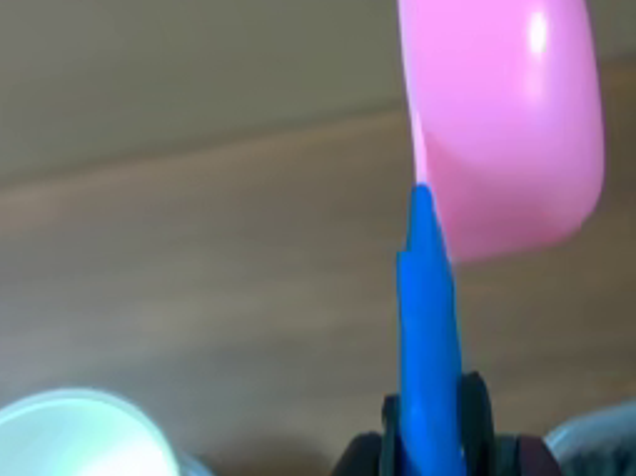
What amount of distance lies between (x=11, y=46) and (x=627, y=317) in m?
0.46

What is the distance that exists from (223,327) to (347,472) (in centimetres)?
51.5

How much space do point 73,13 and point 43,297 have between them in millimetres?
222

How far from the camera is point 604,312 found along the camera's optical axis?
1.650 ft

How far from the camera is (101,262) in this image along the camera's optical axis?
66.1 cm

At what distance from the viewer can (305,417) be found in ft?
1.77

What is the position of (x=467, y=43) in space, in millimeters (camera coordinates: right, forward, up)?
(25, 134, 33)

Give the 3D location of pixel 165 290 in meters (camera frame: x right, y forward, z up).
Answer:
(-0.108, 0.626, -0.037)

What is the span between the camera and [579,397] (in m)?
0.48

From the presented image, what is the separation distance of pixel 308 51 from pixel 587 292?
0.866 feet

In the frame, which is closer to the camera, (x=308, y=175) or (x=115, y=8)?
(x=115, y=8)

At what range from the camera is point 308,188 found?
2.069 ft

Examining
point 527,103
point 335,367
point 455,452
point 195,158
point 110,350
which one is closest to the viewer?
point 455,452

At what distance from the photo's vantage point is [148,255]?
648 mm

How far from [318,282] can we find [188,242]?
11.6 cm

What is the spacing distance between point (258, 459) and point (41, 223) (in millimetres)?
292

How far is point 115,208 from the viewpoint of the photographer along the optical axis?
684 mm

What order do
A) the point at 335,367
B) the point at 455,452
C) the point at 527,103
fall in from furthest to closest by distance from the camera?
the point at 335,367, the point at 527,103, the point at 455,452

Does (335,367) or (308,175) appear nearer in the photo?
(335,367)

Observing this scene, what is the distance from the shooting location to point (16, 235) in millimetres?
703

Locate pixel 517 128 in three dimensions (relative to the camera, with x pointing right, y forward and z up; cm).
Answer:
(3.4, 13.3, 1.9)

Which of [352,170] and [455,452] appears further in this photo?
[352,170]

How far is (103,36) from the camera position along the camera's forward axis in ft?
1.91
